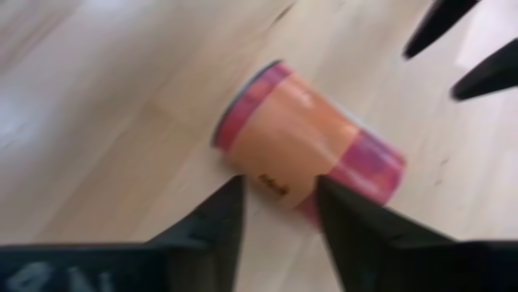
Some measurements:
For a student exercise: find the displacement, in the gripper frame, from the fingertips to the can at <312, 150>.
1.4 cm right, 1.1 cm up and 1.8 cm forward in the hand's frame.
